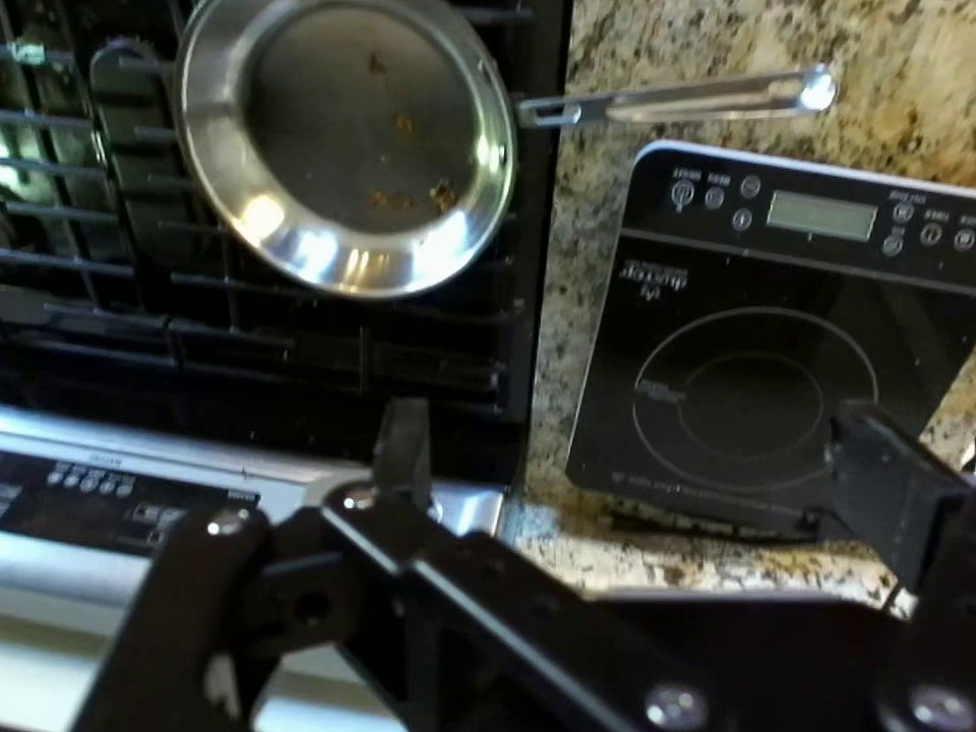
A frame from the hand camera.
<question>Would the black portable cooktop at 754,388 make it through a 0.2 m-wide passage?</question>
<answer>no</answer>
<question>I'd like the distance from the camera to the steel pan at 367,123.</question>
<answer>about 60.5 cm</answer>
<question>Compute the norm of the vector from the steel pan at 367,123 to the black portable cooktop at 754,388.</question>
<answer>about 39.6 cm</answer>
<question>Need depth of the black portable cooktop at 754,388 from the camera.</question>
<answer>about 64.7 cm</answer>
